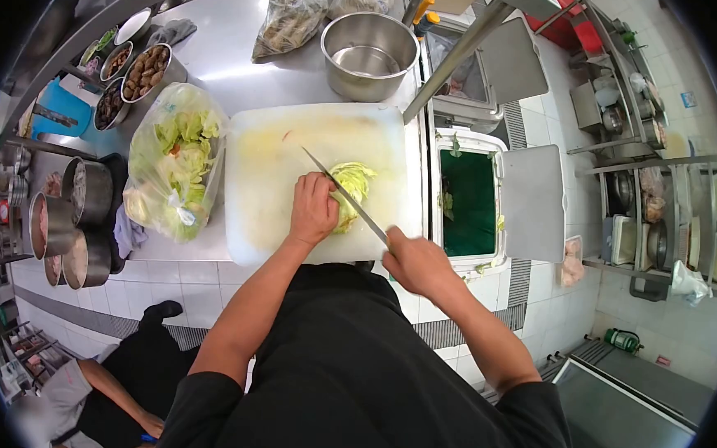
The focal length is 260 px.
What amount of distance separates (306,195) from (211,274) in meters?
1.267

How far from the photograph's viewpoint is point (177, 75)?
1.457 feet

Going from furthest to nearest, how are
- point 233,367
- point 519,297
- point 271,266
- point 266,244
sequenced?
point 519,297
point 266,244
point 271,266
point 233,367

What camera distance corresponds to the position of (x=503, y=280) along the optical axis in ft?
5.029

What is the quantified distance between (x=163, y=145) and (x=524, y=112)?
7.168 feet

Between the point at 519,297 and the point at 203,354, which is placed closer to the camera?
the point at 203,354

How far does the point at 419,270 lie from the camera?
13.71 inches

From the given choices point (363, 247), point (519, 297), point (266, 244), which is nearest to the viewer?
point (266, 244)

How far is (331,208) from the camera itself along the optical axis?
0.449m

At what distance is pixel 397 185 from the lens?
53.1cm

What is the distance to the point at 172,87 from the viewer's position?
394 mm

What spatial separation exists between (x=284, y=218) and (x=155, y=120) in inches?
13.44

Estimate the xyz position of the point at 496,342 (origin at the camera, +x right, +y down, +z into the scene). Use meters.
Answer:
(0.195, 0.164, 0.290)

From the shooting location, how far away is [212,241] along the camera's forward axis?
56.6 cm

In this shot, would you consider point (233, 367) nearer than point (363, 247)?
Yes

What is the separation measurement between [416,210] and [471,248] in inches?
18.63

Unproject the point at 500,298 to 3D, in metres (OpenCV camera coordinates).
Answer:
(0.994, 0.504, 1.525)

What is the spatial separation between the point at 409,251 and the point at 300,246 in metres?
0.195

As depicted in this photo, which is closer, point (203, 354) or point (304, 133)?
point (203, 354)

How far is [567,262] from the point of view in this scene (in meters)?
1.449

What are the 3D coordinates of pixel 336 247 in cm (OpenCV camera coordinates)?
(-4.6, 4.9, 53.7)

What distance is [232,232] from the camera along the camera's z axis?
0.499 m

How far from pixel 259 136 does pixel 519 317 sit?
198.3 centimetres
